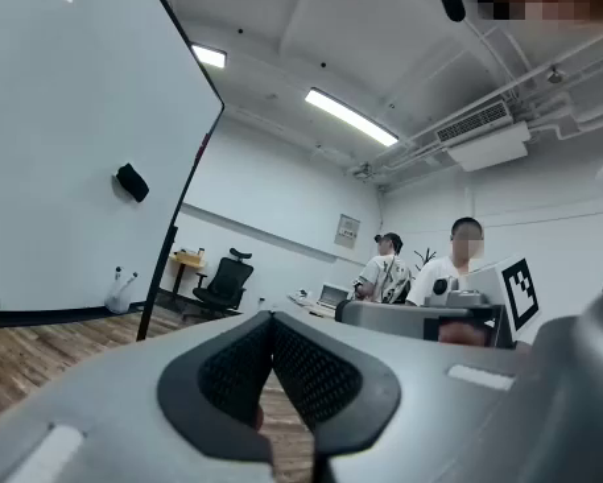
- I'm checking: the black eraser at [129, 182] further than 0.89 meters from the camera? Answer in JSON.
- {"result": false}
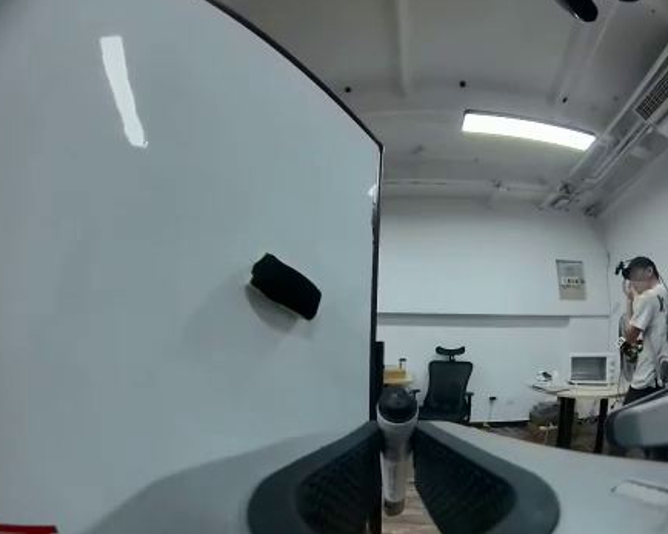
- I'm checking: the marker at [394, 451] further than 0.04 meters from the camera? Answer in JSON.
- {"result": true}
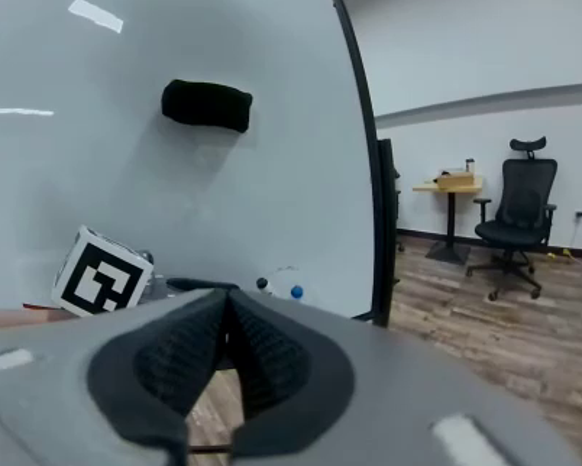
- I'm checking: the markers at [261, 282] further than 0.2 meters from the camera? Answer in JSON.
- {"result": true}
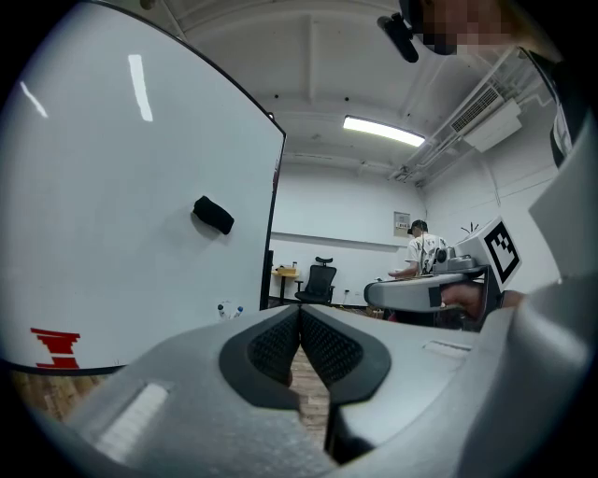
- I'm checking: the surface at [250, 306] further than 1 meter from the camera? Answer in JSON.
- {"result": false}
